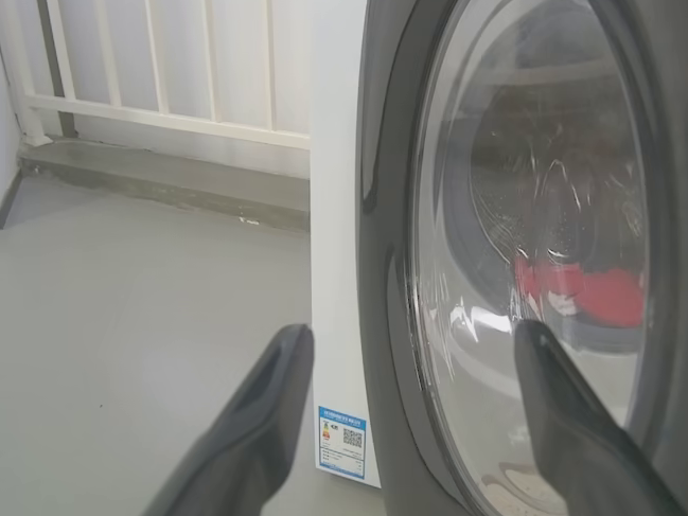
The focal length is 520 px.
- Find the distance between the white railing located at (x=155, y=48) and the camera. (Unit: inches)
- Estimated at 47.7 inches.
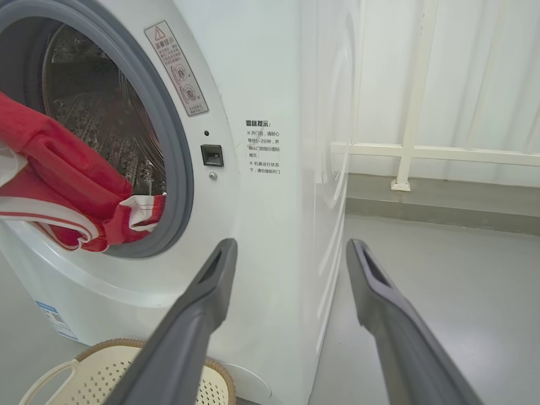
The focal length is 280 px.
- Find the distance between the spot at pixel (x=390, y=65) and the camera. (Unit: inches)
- Estimated at 33.5 inches.
